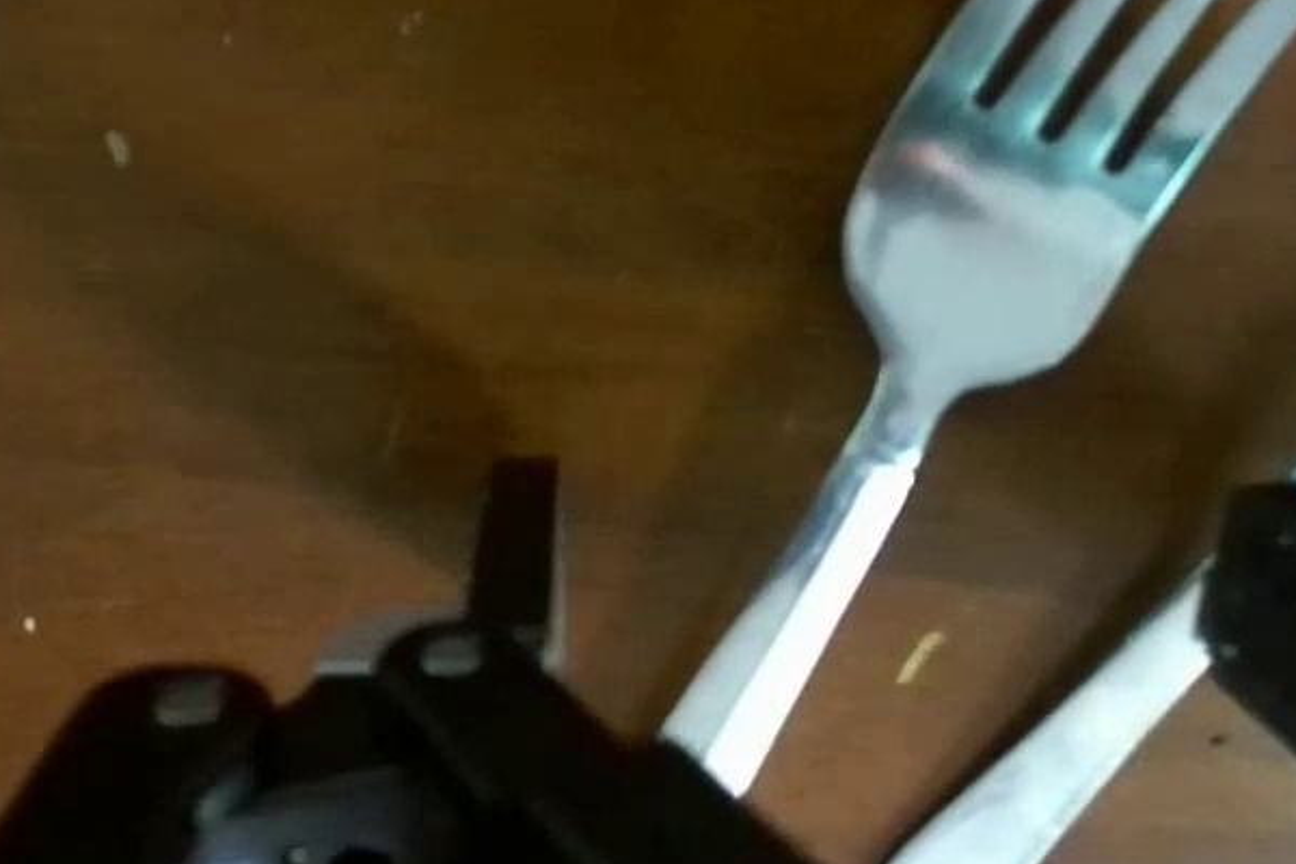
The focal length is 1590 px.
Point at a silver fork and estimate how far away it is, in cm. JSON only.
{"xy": [1014, 195], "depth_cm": 15.6}
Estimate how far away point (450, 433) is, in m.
0.168
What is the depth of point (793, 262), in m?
0.162
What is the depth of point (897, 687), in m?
0.175
